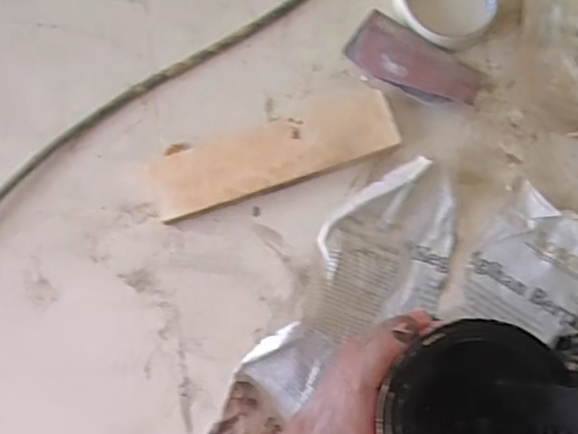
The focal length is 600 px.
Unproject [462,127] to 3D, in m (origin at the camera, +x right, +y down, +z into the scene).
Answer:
(0.136, -0.071, 0.471)

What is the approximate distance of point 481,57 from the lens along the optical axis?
0.481 metres

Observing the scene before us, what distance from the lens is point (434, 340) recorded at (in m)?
0.327

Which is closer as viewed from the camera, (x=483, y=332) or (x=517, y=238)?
(x=483, y=332)

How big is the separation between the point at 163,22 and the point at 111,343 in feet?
0.839

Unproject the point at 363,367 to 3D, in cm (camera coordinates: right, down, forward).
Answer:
(4.0, 8.1, 32.3)

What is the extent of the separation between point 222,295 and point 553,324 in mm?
248

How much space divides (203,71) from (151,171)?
93 millimetres

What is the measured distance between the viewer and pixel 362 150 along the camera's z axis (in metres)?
0.453

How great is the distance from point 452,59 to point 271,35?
14.3 centimetres

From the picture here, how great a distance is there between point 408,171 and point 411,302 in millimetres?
98

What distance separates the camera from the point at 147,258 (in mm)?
451

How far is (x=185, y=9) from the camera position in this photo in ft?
1.599

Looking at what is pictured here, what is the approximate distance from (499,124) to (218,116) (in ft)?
0.728

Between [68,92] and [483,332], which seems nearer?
[483,332]

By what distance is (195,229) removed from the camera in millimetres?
456

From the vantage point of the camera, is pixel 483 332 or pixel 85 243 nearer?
pixel 483 332

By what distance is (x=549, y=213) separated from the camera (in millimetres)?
453

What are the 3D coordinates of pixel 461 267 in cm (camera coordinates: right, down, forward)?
(13.0, 3.8, 45.2)

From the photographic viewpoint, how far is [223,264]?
452mm

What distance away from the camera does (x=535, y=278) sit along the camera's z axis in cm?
45.0
